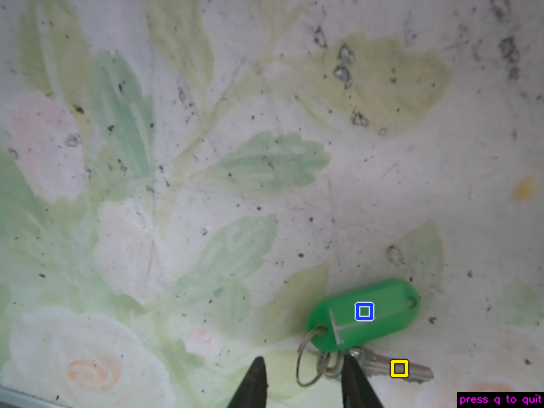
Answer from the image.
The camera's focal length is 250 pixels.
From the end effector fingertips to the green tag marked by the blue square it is 3.2 cm.
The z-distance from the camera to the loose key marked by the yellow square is 11.6 cm.
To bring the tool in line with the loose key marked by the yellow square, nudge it right.
